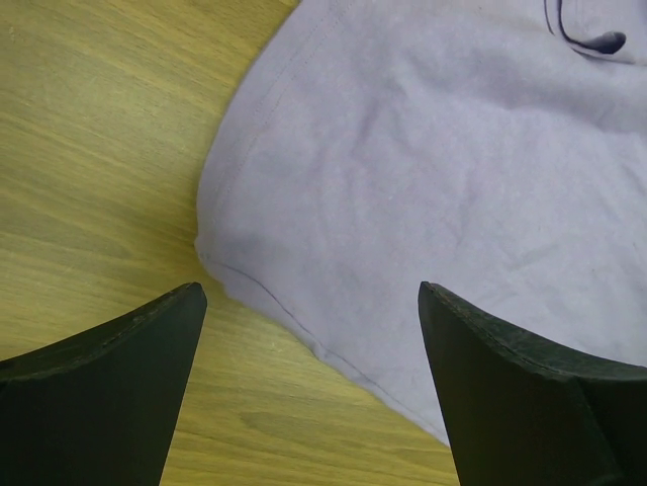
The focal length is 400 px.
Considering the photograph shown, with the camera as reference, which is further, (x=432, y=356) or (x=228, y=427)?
(x=228, y=427)

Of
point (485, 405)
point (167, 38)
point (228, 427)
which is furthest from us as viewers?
point (228, 427)

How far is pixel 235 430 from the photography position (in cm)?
22.6

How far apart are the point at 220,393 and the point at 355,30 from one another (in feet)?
0.698

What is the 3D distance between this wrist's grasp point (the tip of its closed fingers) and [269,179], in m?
0.084

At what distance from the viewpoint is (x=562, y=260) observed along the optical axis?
29.6cm

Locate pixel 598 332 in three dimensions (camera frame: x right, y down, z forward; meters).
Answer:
(0.226, 0.069, 0.324)

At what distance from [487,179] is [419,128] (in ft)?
0.204

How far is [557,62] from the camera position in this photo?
10.43 inches

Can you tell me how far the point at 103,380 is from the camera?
0.085 meters

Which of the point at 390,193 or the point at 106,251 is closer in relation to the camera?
the point at 106,251

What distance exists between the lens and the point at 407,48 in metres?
0.226

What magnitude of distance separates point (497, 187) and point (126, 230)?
226 mm

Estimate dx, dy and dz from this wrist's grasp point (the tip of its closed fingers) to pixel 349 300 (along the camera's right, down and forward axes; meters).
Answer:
(0.020, 0.015, 0.089)

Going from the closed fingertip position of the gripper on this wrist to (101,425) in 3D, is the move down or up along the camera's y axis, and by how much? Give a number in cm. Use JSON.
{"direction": "down", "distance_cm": 2.2}

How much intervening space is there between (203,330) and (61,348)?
12.7 cm

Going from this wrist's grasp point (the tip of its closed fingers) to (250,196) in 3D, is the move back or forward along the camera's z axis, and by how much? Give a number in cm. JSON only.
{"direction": "forward", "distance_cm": 5.9}

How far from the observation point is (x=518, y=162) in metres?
0.267

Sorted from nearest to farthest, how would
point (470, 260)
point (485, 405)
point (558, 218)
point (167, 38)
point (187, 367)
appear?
point (485, 405) → point (187, 367) → point (167, 38) → point (470, 260) → point (558, 218)

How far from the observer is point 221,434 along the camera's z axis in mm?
224

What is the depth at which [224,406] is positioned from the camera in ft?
0.728

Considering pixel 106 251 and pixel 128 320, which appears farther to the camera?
pixel 106 251

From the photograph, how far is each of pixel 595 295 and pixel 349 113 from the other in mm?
252

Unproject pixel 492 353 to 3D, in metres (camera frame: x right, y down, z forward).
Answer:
(0.037, 0.023, 0.087)

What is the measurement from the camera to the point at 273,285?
0.220 metres

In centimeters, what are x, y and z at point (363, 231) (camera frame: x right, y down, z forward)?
(2.2, -1.0, 23.4)

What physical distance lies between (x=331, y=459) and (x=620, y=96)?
32.9 cm
